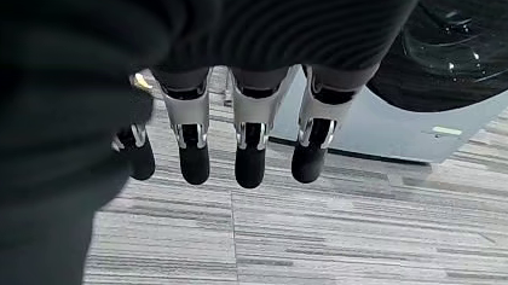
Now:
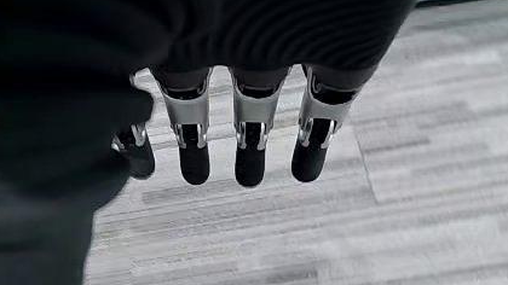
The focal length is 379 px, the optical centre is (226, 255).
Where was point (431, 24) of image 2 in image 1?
hidden
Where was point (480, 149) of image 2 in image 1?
[329, 281]
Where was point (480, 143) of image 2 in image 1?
[329, 276]
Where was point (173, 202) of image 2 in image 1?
hidden
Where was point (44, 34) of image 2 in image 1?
on the gripper
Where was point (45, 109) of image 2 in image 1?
on the gripper
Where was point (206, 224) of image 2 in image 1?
out of view
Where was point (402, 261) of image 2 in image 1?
out of view
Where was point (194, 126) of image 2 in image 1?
on the gripper
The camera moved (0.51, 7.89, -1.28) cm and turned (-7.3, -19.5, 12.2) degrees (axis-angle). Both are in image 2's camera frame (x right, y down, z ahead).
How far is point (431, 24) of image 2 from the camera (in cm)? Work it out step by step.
In image 1: hidden, so can't triangulate
Depth by eye ≈ 79.0 cm
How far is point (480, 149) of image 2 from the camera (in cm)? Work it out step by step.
In image 1: (329, 281)
Lens distortion: small
Without the rotation = (329, 281) rotated by (7.3, 19.5, -12.2) degrees = (487, 191)
Parallax in y = 191 − 149 = 42 px
Pixels from centre = 191 − 255 = -64 px
Depth = (focal length × move down − pixels from centre × move ahead) / parallax = (379 × 7.89 − (-64) × (-1.28)) / 42 = (2990.31 − 81.92) / 42 = 2908.39 / 42 = 69.2 cm
